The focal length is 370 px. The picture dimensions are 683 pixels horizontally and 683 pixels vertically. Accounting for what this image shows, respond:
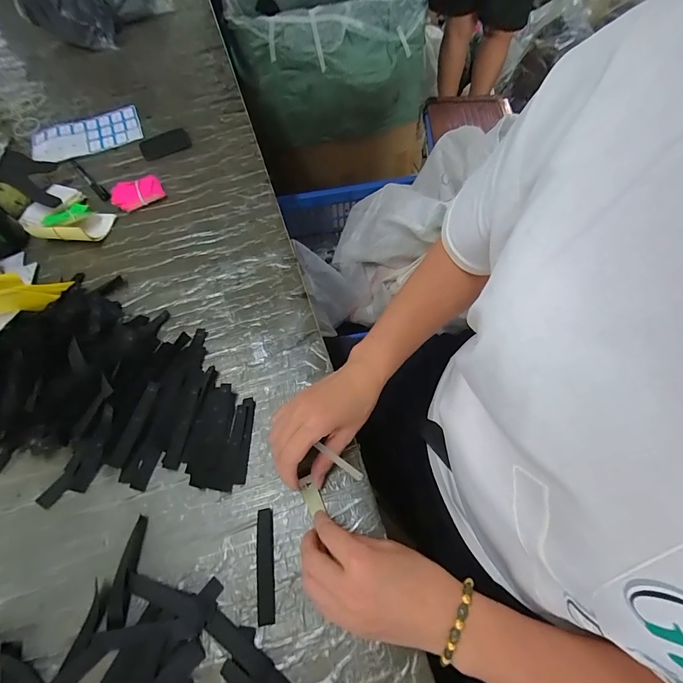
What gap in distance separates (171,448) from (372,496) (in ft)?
0.72

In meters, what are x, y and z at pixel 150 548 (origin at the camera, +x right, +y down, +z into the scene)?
(-0.185, 0.200, 0.360)

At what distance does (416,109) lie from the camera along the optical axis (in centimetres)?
162.0

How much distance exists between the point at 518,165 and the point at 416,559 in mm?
305

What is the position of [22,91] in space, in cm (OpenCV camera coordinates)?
(-69.2, -54.1, 80.8)

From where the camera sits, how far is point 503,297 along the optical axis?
0.24m

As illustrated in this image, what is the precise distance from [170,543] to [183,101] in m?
0.79

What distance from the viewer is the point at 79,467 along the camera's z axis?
39.2cm

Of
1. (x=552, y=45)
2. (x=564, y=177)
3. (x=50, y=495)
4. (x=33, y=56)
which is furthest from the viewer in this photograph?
(x=552, y=45)

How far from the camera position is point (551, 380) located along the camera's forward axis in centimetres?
20.6

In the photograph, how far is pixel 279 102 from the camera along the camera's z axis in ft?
4.35

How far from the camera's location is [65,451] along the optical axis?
0.41 m

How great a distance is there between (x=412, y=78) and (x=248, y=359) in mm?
1501

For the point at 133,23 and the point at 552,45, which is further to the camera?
the point at 552,45

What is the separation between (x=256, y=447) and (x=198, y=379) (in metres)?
0.11

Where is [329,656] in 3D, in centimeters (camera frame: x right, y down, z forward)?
(-1.0, 26.1, 30.9)

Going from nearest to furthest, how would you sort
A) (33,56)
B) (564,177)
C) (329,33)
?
(564,177), (33,56), (329,33)

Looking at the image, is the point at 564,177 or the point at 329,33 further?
the point at 329,33

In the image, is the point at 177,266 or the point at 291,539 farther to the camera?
the point at 177,266

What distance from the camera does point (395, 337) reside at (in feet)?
1.29

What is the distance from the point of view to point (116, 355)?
0.44 m

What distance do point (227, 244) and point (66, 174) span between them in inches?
13.53

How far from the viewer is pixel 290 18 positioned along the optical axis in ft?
3.93
